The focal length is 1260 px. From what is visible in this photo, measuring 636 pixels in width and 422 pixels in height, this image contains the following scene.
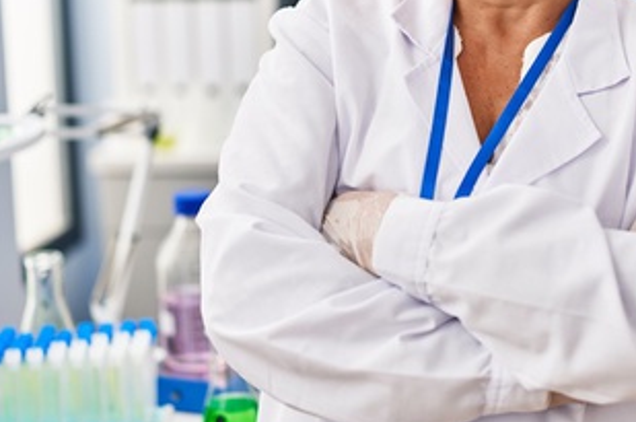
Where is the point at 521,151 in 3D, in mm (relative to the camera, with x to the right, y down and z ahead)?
(195, -57, 1195)

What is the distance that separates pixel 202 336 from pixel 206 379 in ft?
0.22

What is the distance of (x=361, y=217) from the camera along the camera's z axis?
1.21m

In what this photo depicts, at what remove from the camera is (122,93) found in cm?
343

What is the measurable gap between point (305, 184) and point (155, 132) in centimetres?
96

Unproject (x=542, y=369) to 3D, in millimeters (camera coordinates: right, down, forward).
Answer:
(194, 137, 1092)

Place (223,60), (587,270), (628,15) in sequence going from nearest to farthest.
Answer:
(587,270)
(628,15)
(223,60)

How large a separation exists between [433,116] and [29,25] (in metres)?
2.56

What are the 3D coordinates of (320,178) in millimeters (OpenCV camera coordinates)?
(2, -33, 1262)

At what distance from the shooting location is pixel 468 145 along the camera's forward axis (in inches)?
48.1

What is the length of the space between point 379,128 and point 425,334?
23 cm

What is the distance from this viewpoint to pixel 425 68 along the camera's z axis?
1.26m

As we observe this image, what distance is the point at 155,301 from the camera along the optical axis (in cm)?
339

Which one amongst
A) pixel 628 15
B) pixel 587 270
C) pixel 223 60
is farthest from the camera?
pixel 223 60

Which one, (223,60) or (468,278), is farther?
(223,60)

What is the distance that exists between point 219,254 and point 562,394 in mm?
349

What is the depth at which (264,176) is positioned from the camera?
1255 mm

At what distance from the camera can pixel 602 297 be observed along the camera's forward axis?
3.54 feet

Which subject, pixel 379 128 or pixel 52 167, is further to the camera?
pixel 52 167

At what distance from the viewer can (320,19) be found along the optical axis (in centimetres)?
132

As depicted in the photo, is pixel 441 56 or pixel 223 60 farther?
pixel 223 60

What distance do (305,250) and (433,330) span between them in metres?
0.14

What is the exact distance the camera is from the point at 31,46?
361 cm
